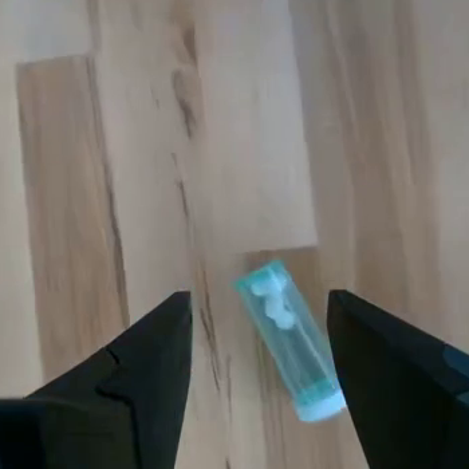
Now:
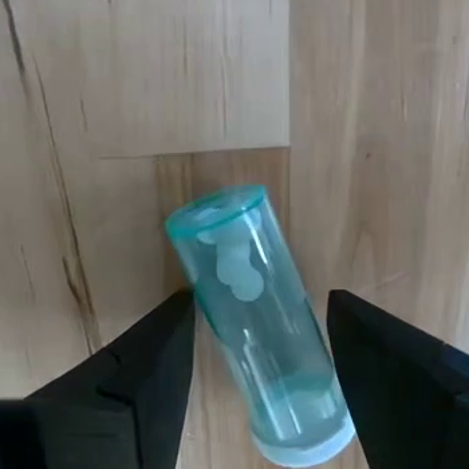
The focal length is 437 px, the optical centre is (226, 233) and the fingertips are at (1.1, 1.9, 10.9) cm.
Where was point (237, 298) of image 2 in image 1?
[278, 327]
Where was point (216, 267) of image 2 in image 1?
[265, 309]
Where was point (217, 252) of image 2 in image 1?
[264, 300]
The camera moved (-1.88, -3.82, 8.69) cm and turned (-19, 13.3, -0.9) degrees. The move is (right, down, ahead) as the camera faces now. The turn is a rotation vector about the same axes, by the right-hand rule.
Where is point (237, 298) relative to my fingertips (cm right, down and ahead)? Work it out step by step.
In image 1: (278, 327)
Lens distortion: small
Without the rotation = (278, 327) rotated by (19, -13.3, 0.9) degrees = (175, 180)
Disparity in y = 180 − 298 = -118 px
Pixels from centre = 180 − 233 = -53 px
Depth = (focal length × move down − pixels from centre × move ahead) / disparity = (437 × (-3.82) − (-53) × 8.69) / (-118) = (-1669.34 − (-460.57)) / (-118) = -1208.77 / (-118) = 10.2 cm
Right of the camera = (x − centre x) × depth / focal length = (237 − 226) × 10.2 / 437 = 0.3 cm
Down from the camera = (y − centre y) × depth / focal length = (298 − 233) × 10.2 / 437 = 1.5 cm
Offset = (right, down, depth) − fingertips = (0.3, 1.5, 10.2) − (1.1, 1.9, 10.9) = (-0.8, -0.4, -0.7) cm
Would the fingertips close on that exact spot? yes
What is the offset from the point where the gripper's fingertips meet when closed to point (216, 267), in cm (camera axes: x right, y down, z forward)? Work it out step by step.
In image 1: (265, 309)
Lens distortion: small
Without the rotation = (265, 309) rotated by (19, -13.3, 0.9) degrees = (162, 162)
Disparity in y = 162 − 267 = -105 px
Pixels from centre = 162 − 233 = -71 px
Depth = (focal length × move down − pixels from centre × move ahead) / disparity = (437 × (-3.82) − (-71) × 8.69) / (-105) = (-1669.34 − (-616.99)) / (-105) = -1052.35 / (-105) = 10.0 cm
Right of the camera = (x − centre x) × depth / focal length = (216 − 226) × 10.0 / 437 = -0.2 cm
Down from the camera = (y − centre y) × depth / focal length = (267 − 233) × 10.0 / 437 = 0.8 cm
Offset = (right, down, depth) − fingertips = (-0.2, 0.8, 10.0) − (1.1, 1.9, 10.9) = (-1.3, -1.1, -0.9) cm
Would the fingertips close on that exact spot? maybe
